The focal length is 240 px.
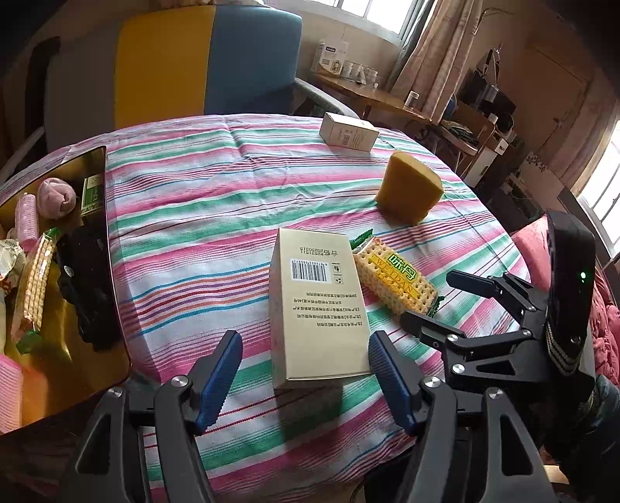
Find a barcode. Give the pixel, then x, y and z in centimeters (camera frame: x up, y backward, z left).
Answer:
[310,271], at (-0.1, -14.2, -0.4)

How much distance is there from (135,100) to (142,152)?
2.191 ft

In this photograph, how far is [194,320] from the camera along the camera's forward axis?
157 mm

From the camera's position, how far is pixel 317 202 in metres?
0.275

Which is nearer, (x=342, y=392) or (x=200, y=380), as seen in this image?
(x=200, y=380)

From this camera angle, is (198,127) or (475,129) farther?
(475,129)

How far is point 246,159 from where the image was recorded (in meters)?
0.298

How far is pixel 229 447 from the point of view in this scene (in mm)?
112

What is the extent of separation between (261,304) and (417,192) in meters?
0.231

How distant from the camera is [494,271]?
0.303 metres

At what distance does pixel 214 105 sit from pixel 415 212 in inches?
34.87

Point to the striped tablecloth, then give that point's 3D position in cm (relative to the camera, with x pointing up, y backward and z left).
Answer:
(186,232), at (3.5, -20.5, 11.3)

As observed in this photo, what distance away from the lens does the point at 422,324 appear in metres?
0.154

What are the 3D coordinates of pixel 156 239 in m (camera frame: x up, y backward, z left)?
(0.029, -0.191, 0.139)

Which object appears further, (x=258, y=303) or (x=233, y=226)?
(x=233, y=226)

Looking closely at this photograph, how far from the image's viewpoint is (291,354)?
113 millimetres

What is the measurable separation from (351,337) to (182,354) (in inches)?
4.39

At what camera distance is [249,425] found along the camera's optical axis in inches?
4.90

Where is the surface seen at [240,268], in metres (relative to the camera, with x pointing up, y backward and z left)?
(0.001, -0.197, 0.054)
